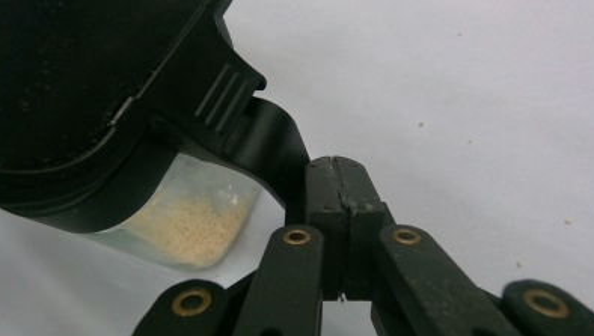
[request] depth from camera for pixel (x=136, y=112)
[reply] 7.3 centimetres
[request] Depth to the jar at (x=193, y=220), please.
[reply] 15.0 centimetres
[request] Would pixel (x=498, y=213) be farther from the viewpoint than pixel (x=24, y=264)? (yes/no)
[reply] No
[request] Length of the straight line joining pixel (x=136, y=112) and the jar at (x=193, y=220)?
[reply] 8.5 centimetres
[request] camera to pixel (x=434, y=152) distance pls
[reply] 14.5 centimetres
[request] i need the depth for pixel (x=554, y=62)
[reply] 15.6 centimetres
